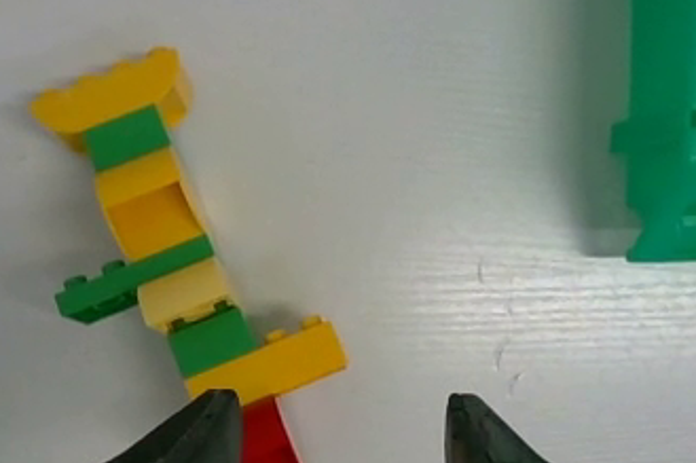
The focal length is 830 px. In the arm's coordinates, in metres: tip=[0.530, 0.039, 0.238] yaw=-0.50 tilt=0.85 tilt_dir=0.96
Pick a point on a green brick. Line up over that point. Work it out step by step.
Green brick: at (138, 134)
Spot straight below the gripper: (303, 339)
Gap right in the picture ≈ -0.064 m
Gap up in the picture ≈ 0.081 m
Picture right, in the arm's axes = (cos(yaw), sin(yaw)) = (cos(-0.50), sin(-0.50)) = (0.878, -0.479)
Picture up, in the arm's axes = (-sin(yaw), cos(yaw)) = (0.479, 0.878)
Move = gap right · picture right + gap up · picture up = -0.064 · (0.878, -0.479) + 0.081 · (0.479, 0.878) = (-0.017, 0.102) m
New position = tip + move = (0.530, 0.039) + (-0.017, 0.102) = (0.513, 0.141) m
Distance to move = √((-0.017)² + 0.102²) = 0.103 m
Lined up already (within 0.02 m)? 0.103 ≥ 0.02, so no
